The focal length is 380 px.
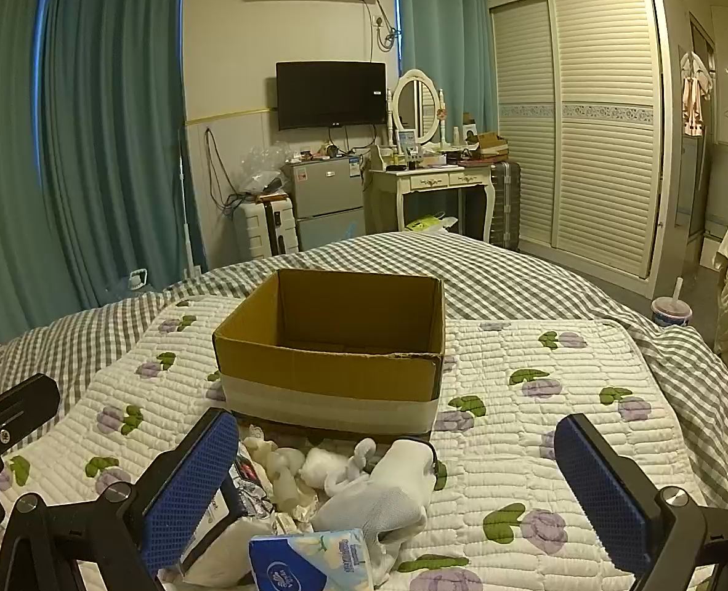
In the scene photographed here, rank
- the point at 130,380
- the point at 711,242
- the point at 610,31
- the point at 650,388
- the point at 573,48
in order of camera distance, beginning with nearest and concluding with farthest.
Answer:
the point at 650,388
the point at 130,380
the point at 610,31
the point at 573,48
the point at 711,242

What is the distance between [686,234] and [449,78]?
2.052 metres

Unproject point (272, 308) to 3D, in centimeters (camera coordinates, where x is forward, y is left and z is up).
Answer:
(48.5, 11.9, -1.7)

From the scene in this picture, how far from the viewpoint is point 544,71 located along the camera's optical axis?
6.944 feet

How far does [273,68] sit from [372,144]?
2.740 feet

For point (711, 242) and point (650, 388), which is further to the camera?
point (711, 242)

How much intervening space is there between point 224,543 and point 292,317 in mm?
343

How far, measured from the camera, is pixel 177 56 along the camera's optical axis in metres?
1.720

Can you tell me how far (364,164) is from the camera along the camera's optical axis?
7.681 ft

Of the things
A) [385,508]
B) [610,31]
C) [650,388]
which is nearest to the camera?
[385,508]

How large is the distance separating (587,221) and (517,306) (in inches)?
82.27

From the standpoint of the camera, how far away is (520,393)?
0.397m

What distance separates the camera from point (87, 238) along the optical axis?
182.0 centimetres

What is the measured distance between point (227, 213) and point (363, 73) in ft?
4.047

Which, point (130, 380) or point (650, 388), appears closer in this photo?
point (650, 388)

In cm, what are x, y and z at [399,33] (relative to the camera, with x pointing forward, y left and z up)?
(220.8, -20.7, 184.7)

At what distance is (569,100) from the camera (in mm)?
2008

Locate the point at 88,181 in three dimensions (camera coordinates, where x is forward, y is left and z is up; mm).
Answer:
(1725, 1627, 667)

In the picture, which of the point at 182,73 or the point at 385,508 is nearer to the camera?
the point at 385,508

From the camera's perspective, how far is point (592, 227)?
2159 millimetres

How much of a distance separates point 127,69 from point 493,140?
2.424 meters

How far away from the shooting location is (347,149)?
91.99 inches

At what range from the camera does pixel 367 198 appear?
2366 millimetres
